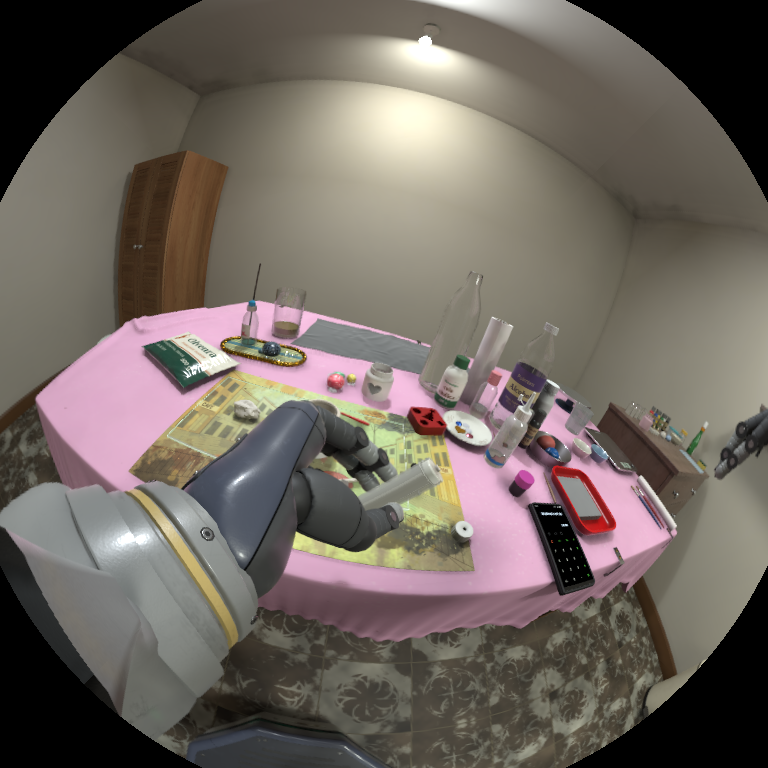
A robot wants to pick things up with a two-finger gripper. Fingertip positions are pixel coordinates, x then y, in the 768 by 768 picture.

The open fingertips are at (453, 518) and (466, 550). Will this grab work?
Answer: Yes

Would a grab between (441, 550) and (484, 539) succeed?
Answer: No

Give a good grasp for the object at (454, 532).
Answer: [[446, 522], [473, 546]]

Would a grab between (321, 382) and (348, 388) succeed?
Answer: Yes

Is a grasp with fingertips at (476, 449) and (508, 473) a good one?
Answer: Yes

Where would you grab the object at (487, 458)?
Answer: [[479, 453], [504, 471]]

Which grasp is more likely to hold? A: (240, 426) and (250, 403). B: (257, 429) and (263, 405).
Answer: A

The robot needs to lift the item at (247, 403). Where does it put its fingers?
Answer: [[231, 405], [266, 419]]

